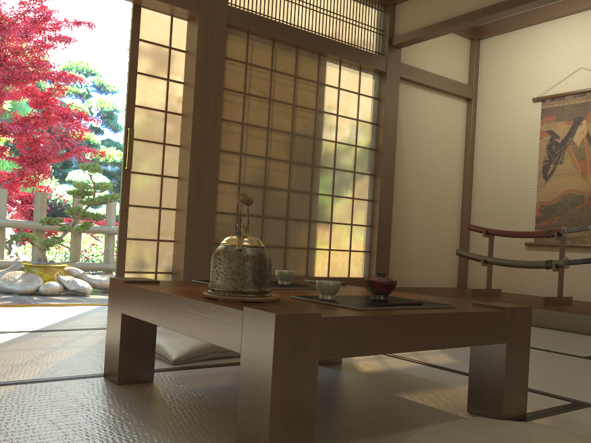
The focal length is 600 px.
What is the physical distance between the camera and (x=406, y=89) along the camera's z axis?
20.1 feet

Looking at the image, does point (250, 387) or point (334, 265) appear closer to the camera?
point (250, 387)

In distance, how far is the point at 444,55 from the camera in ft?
21.2

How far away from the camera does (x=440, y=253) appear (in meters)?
6.47

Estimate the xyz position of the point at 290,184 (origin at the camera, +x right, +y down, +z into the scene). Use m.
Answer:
(-0.04, -0.33, 5.26)

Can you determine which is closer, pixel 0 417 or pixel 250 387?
pixel 250 387

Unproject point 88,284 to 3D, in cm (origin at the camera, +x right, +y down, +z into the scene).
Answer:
(-199, 61, 574)

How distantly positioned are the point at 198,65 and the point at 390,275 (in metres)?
2.81

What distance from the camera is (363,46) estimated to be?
227 inches

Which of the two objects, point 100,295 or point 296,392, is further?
point 100,295

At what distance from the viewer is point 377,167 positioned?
5849 millimetres

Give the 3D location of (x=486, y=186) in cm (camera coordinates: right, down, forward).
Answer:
(207, -38, 653)

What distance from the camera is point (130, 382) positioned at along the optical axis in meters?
2.00

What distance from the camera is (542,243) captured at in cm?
593

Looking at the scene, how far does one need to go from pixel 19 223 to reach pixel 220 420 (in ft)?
17.7

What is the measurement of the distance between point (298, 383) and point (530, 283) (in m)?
5.27

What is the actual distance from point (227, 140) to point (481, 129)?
3.16m

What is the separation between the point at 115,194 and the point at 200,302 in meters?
5.00

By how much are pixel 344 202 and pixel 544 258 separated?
2090mm

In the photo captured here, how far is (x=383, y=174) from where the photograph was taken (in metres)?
5.82

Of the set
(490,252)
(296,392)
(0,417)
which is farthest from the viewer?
(490,252)

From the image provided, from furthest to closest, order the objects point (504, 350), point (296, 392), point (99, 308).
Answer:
point (99, 308) → point (504, 350) → point (296, 392)

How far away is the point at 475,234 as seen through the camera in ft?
21.6
